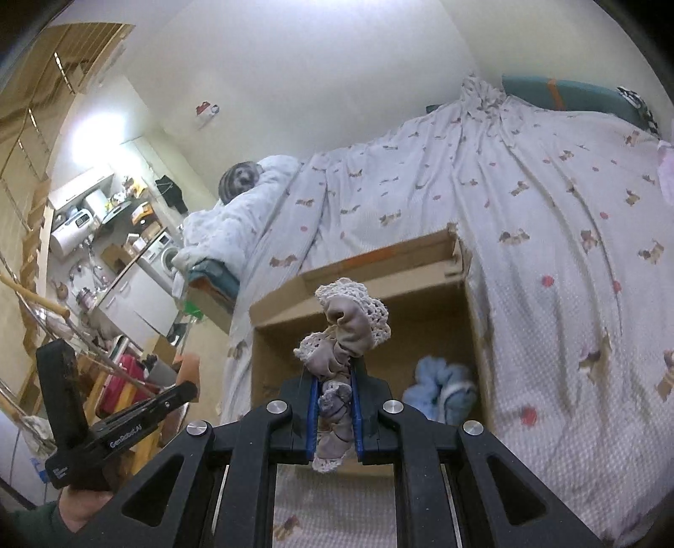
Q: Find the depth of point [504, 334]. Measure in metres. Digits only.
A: 0.30
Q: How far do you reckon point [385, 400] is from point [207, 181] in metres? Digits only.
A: 2.05
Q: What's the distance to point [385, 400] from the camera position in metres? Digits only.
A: 0.08
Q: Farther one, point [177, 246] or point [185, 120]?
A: point [177, 246]
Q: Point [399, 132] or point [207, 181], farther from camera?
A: point [207, 181]
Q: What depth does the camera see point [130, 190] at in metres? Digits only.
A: 2.21
